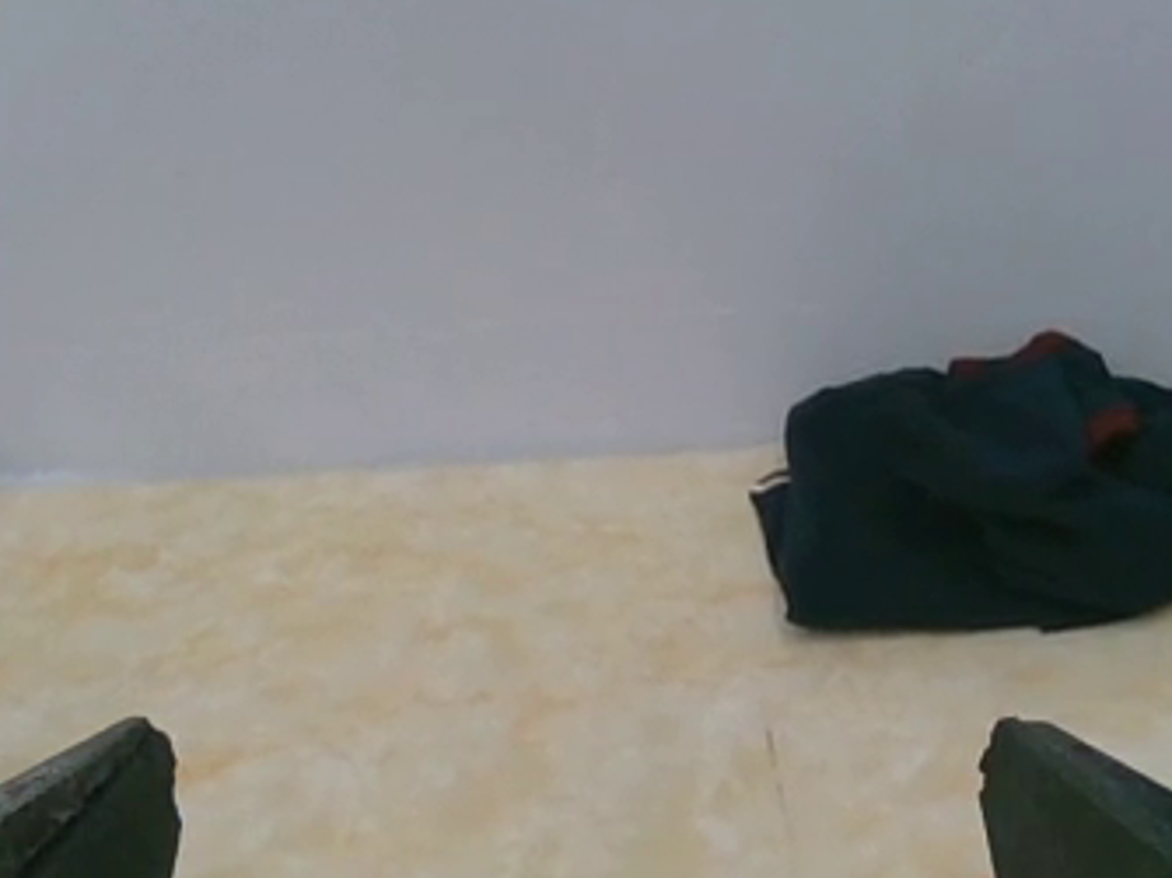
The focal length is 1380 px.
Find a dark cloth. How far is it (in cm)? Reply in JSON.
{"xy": [1030, 487], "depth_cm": 58.8}
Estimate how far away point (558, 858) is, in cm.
55.4
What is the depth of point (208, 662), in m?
0.690
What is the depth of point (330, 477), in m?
0.821
